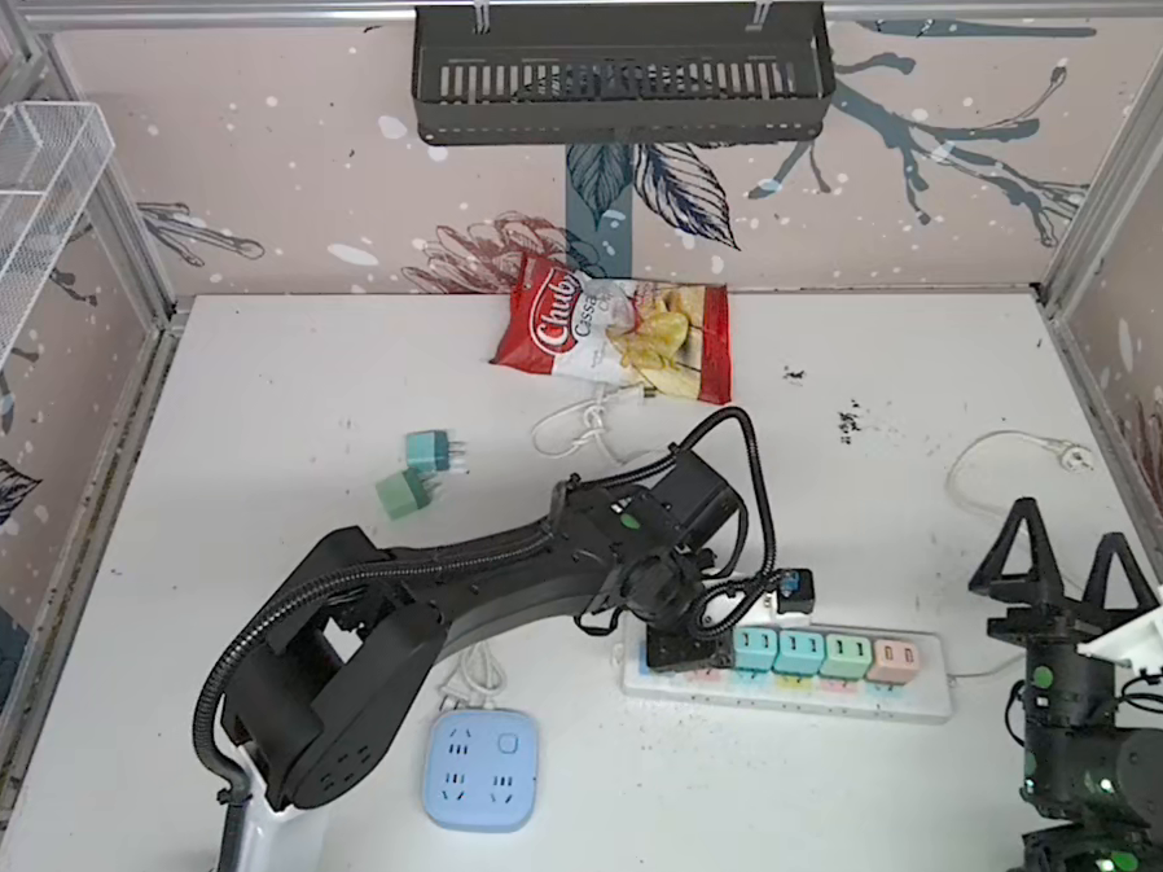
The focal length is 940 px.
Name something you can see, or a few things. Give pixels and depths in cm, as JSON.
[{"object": "blue strip coiled cable", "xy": [460, 689], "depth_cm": 88.8}, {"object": "blue square power strip", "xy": [481, 772], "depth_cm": 82.6}, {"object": "red white chips bag", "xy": [676, 341], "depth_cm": 115.3}]
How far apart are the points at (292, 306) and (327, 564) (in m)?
0.776
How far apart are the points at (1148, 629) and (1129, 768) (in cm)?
10.0
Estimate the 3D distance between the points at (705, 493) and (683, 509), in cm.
2.1
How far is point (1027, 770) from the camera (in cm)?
66.1
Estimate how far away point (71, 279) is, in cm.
109.0
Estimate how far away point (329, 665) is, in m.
0.519
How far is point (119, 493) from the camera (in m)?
1.068
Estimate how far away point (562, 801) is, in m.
0.839
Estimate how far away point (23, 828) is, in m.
0.836
